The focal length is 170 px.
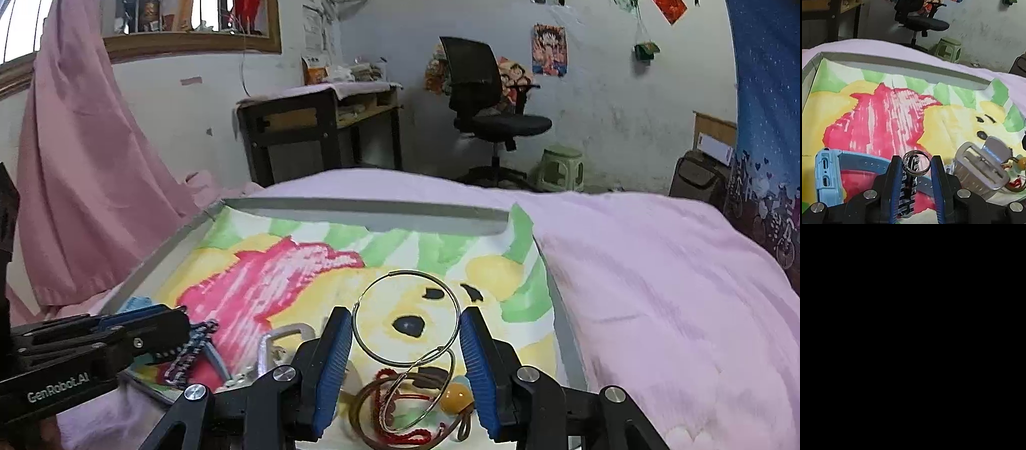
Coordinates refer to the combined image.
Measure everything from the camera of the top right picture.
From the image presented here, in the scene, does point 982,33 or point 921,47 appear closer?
point 921,47

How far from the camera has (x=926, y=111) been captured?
0.25m

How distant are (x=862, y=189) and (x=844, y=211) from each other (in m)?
0.07

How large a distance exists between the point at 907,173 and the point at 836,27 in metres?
0.92

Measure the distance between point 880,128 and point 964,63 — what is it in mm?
2366

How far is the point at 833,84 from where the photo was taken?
0.745 feet

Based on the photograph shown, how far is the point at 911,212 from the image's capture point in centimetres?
11.6

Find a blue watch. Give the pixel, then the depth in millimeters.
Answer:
[828, 171], 99 millimeters

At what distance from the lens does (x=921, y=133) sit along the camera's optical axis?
212mm

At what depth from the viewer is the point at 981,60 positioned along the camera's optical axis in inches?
92.06

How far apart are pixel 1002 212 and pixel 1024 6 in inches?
112.18

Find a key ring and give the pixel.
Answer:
(916, 162)

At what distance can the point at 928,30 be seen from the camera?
197.8cm

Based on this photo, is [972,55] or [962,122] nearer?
[962,122]

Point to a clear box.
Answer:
(981, 169)

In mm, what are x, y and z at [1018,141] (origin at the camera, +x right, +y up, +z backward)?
(181, -51, -260)

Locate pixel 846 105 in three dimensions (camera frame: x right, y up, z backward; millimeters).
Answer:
(-84, 9, -209)

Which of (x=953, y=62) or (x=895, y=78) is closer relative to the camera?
(x=895, y=78)

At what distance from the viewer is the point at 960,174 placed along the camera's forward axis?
163 mm

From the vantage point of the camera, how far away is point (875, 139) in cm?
18.6
